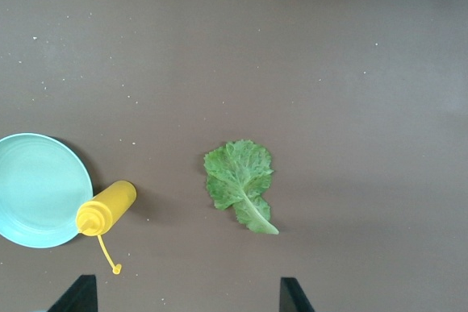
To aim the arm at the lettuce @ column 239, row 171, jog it 2.3 in right and 0.7 in up.
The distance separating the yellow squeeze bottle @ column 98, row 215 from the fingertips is 10.4 in.
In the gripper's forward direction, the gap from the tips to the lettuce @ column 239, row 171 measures 14.0 in.
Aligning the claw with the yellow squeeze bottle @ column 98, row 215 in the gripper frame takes 5.1 in left and 0.9 in down.
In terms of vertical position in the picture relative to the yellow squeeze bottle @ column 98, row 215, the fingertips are further down.
